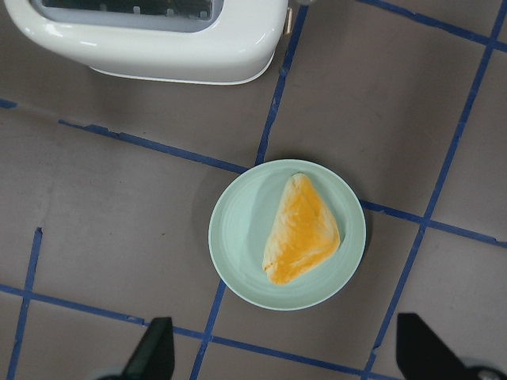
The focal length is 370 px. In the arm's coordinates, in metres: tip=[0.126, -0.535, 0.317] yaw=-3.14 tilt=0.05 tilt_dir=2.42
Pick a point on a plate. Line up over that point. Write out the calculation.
Plate: pixel (243, 214)
Where the gripper would land: (255, 204)
Gap right in the picture ≈ -0.016 m
Gap up in the picture ≈ -0.013 m
Picture right, in the arm's axes = (cos(yaw), sin(yaw)) = (cos(-3.14), sin(-3.14)) = (-1.000, -0.002)
Picture up, in the arm's axes = (-sin(yaw), cos(yaw)) = (0.002, -1.000)
Move = gap right × picture right + gap up × picture up = -0.016 × (-1.000, -0.002) + (-0.013) × (0.002, -1.000) = (0.016, 0.013) m
New position = tip + move = (0.126, -0.535) + (0.016, 0.013) = (0.142, -0.522) m
Distance to move = √(0.016² + 0.013²) = 0.021 m
Lined up to begin with (within 0.02 m)? 0.021 ≥ 0.02, so no
